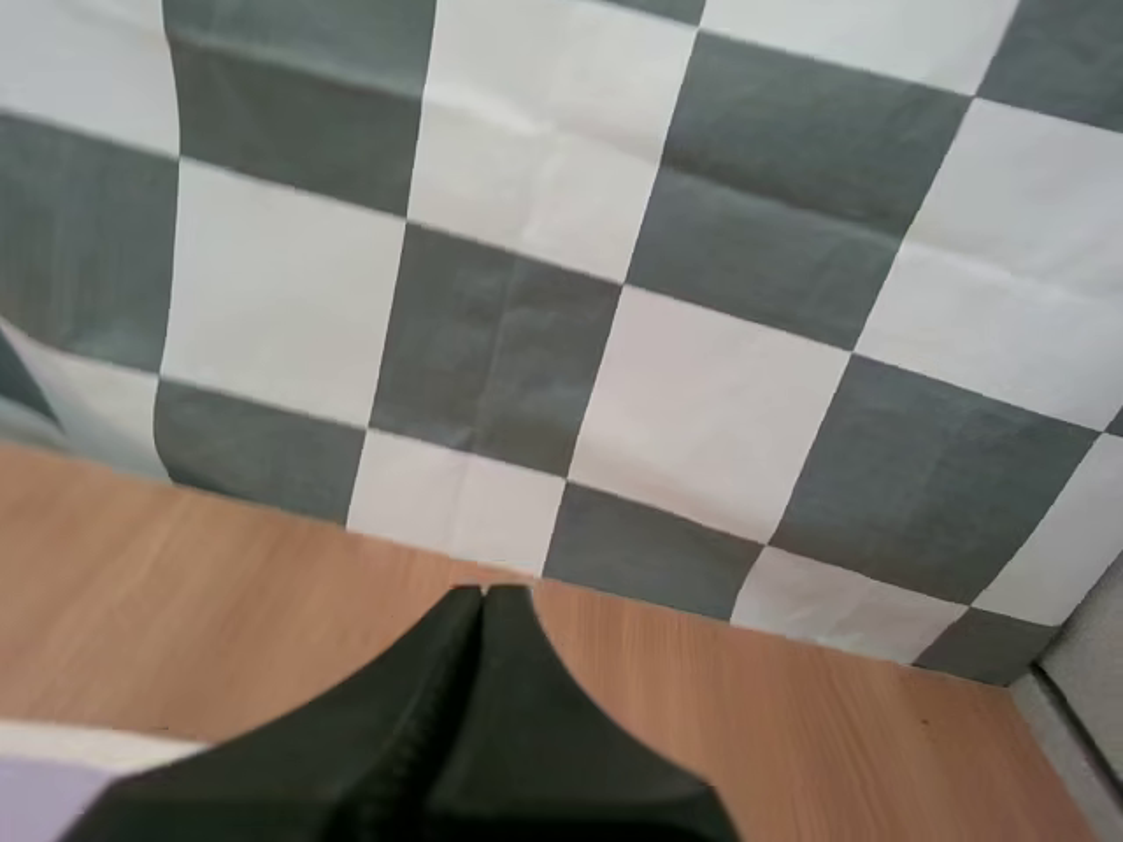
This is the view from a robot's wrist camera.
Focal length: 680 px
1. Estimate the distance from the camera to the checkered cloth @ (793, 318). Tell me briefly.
Somewhere near 0.442 m.
